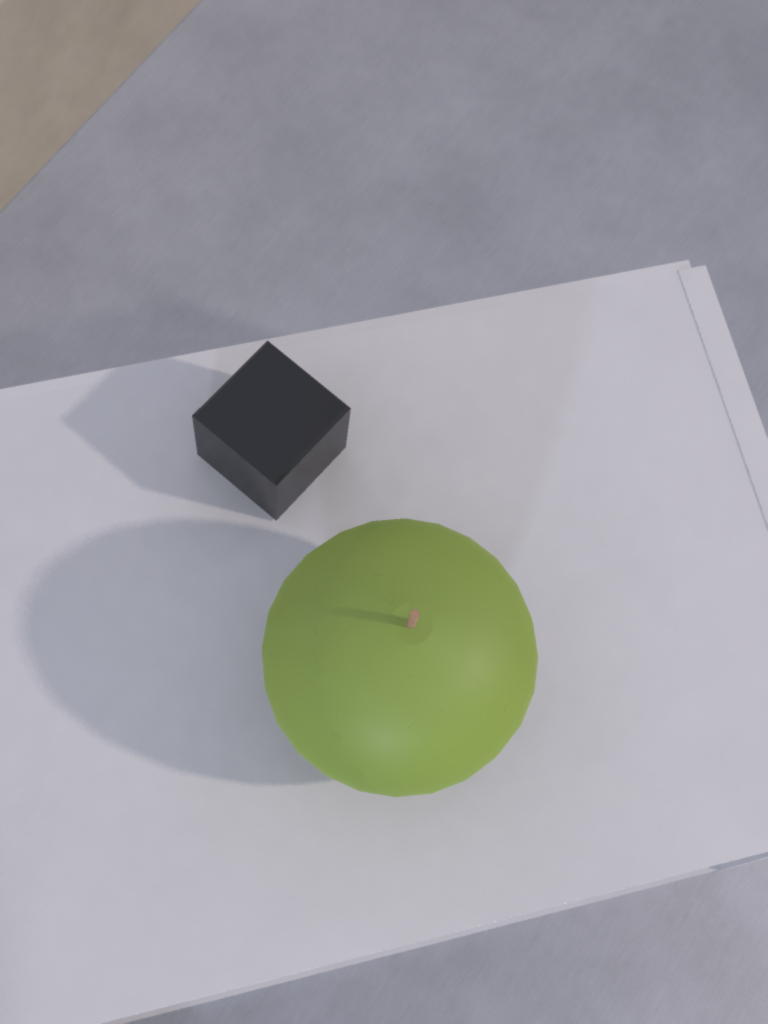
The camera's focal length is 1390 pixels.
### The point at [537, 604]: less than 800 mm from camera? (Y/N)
Y

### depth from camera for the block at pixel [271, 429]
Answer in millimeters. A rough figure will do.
424 mm

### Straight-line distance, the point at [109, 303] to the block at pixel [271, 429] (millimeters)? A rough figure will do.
260 mm

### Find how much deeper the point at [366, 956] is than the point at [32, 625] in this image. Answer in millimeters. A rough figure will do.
123 mm

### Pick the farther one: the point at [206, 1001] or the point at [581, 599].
The point at [206, 1001]

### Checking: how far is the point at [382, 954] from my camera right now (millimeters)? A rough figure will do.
557 mm

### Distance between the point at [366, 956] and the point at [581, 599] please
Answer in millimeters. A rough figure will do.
197 mm

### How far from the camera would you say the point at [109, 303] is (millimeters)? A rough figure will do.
655 mm

